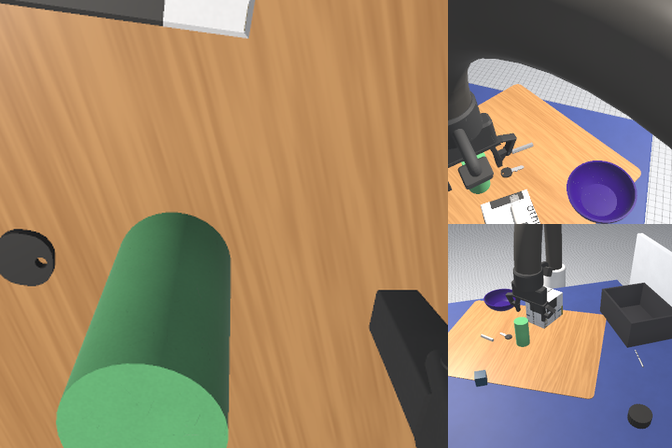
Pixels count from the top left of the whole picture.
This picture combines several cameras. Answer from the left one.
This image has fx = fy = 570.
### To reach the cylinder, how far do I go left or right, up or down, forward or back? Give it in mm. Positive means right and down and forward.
(-6, +15, +7)

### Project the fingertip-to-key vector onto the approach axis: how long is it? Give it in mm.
71

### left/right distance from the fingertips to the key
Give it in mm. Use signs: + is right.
-59

